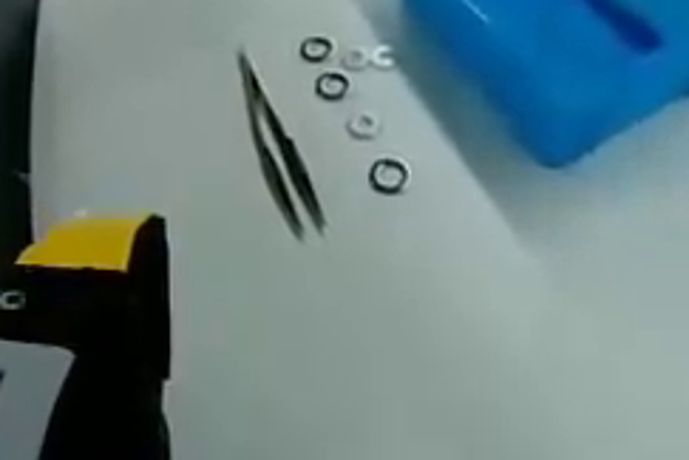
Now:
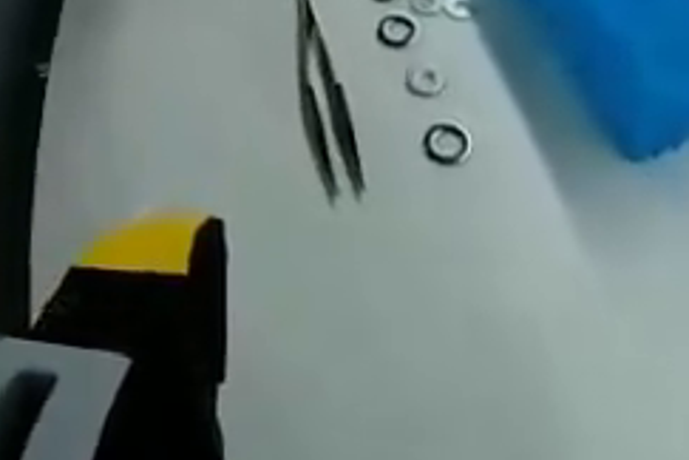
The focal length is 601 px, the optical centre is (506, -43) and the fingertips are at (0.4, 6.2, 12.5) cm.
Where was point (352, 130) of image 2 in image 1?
[306, 176]
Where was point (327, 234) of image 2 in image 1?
[293, 267]
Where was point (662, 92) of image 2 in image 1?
[571, 106]
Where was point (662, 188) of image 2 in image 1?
[582, 190]
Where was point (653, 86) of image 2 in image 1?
[562, 103]
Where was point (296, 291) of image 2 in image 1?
[277, 318]
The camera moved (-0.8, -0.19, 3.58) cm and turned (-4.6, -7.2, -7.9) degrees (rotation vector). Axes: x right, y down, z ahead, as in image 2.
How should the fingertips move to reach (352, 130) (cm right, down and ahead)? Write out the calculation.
Match in image 1: (306, 176)
Lens distortion: too large to triangulate
Depth by eye ≈ 22.4 cm
Right of the camera ≈ -6.1 cm
Down from the camera ≈ 6.8 cm
Offset = (right, down, depth) - fingertips = (-6.1, 6.8, 22.4) - (0.4, 6.2, 12.5) = (-6.5, 0.6, 9.9) cm
Between the fingers? no
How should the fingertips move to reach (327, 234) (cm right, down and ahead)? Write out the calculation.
Match in image 1: (293, 267)
Lens distortion: too large to triangulate
Depth by eye ≈ 18.9 cm
Right of the camera ≈ -6.3 cm
Down from the camera ≈ 9.7 cm
Offset = (right, down, depth) - fingertips = (-6.3, 9.7, 18.9) - (0.4, 6.2, 12.5) = (-6.7, 3.5, 6.4) cm
Between the fingers? no
